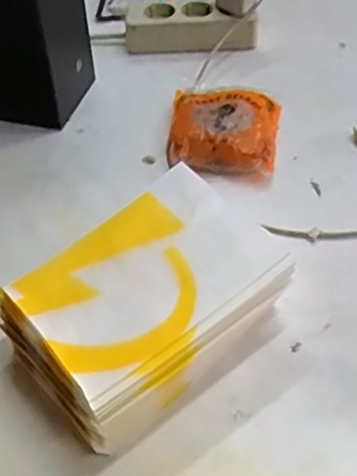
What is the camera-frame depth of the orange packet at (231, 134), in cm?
59.8
